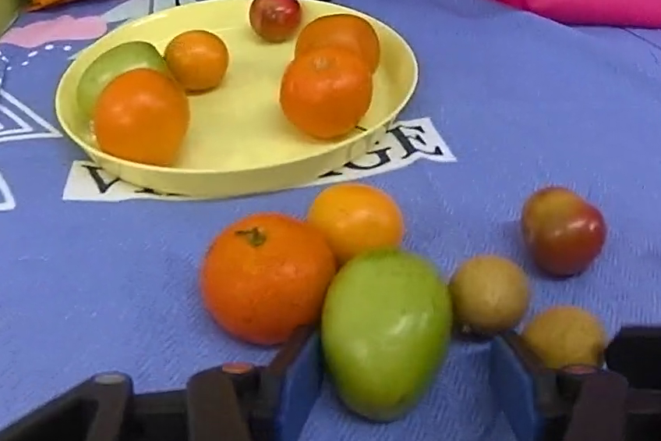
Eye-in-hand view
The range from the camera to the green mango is 13.8 cm.
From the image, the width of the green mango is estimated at 3.4 cm.
